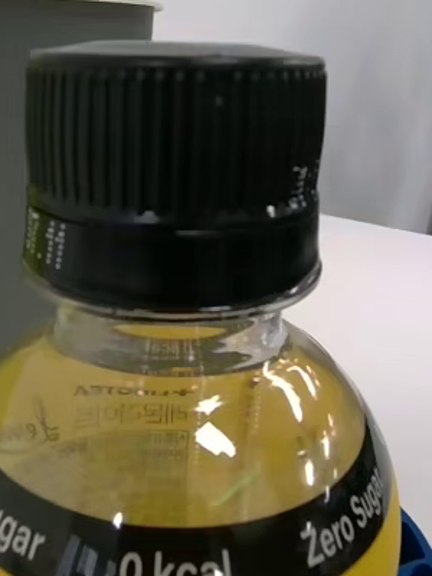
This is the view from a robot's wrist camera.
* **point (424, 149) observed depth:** 134 cm
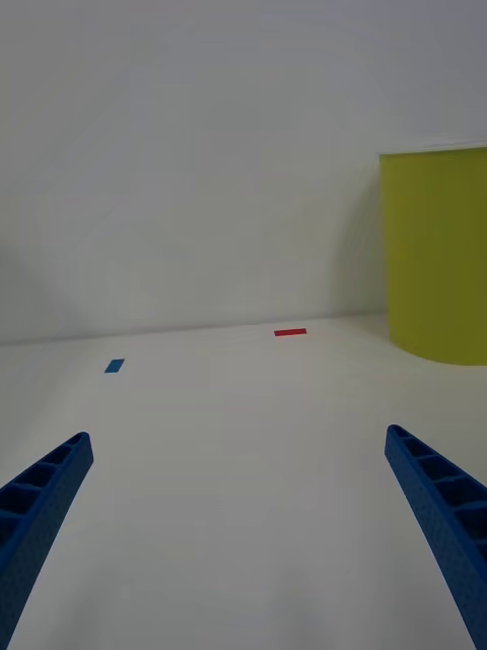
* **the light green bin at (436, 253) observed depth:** 40 cm
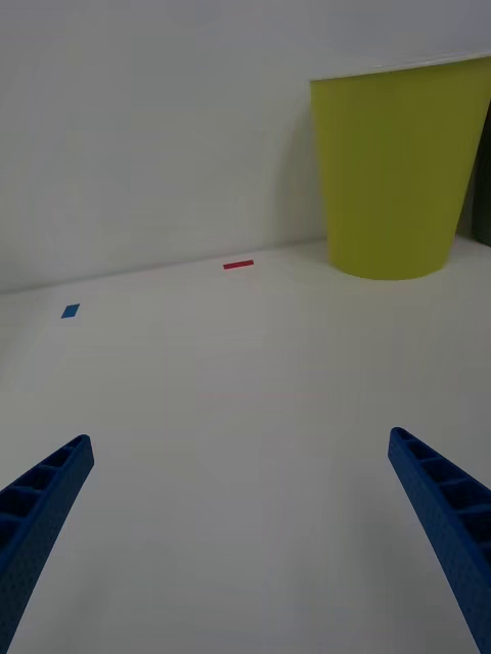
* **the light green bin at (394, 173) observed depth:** 42 cm
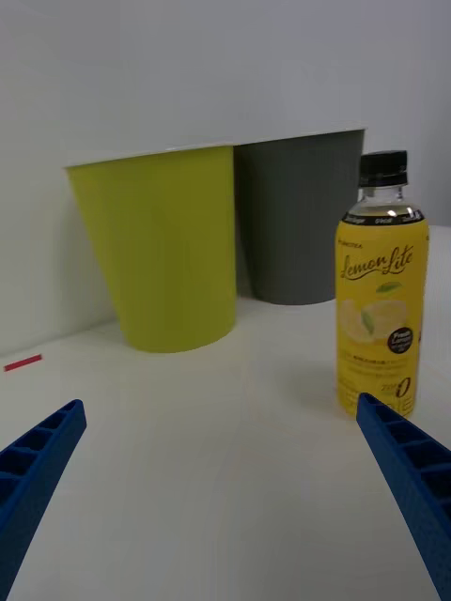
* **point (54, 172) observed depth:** 48 cm
